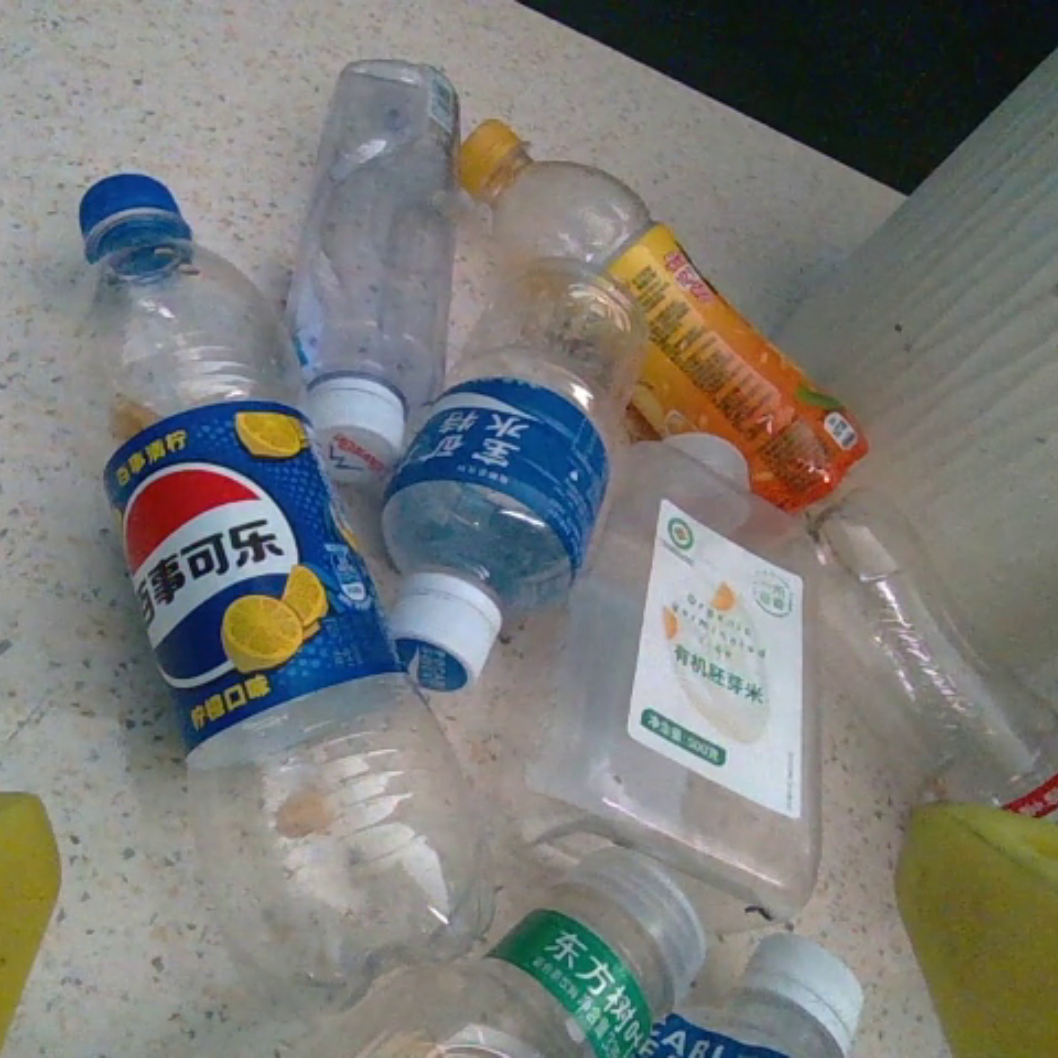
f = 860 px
(1) Can I get the width of the blue-labelled bottle @ (x=342, y=865) in millimeters?
Solution: About 51 millimeters across.
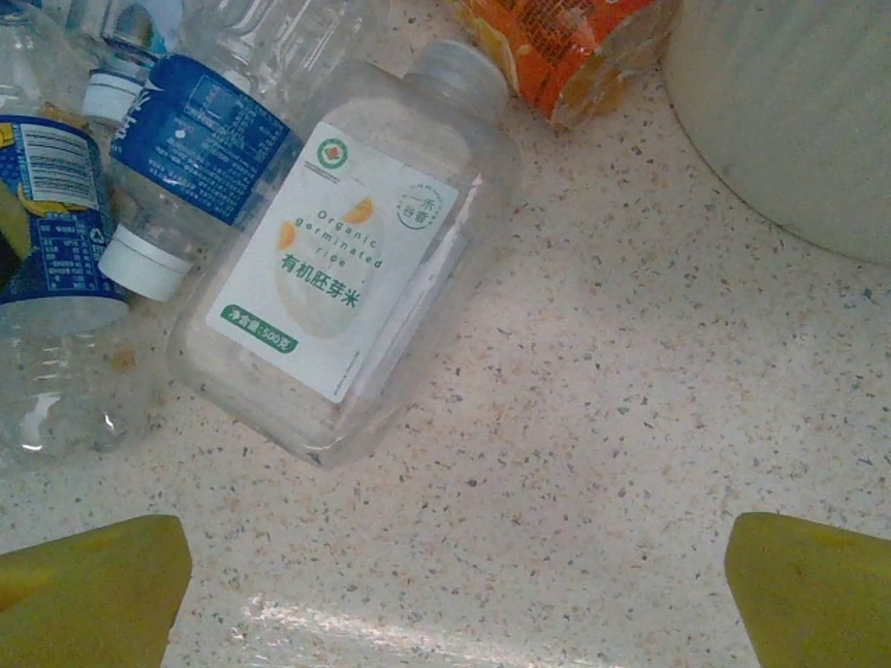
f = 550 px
(2) Can I get the width of the white label @ (x=323, y=272) in millimeters?
Solution: About 59 millimeters across.
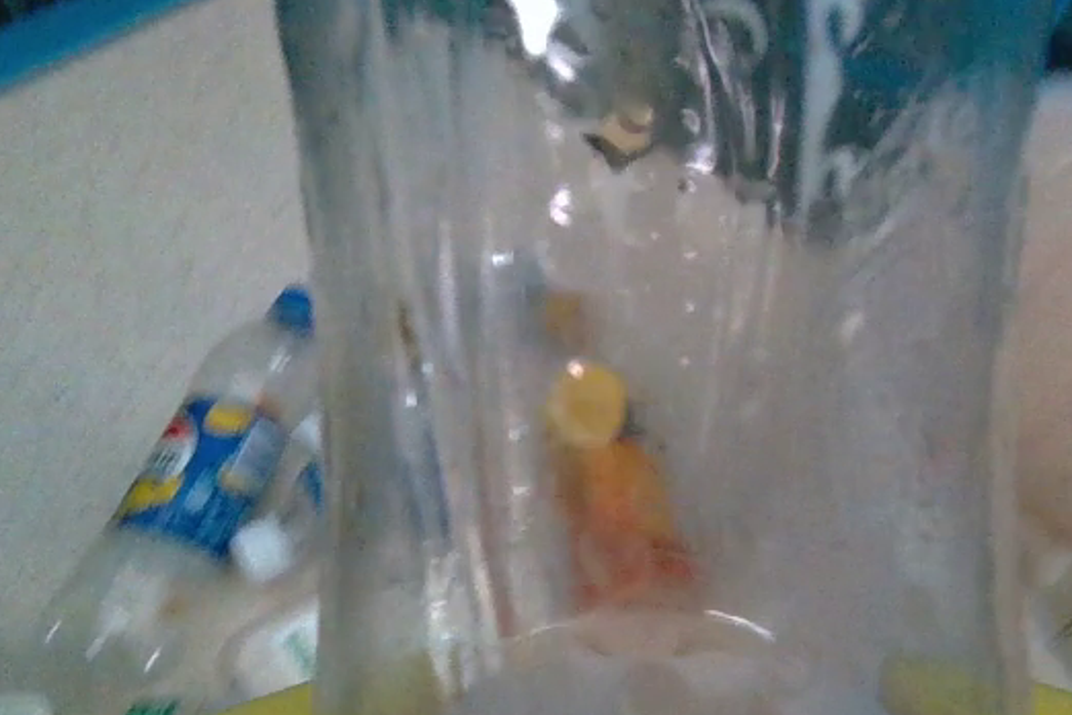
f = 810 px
(3) Can I get the width of the white cap @ (x=259, y=547) in millimeters?
Solution: About 31 millimeters across.
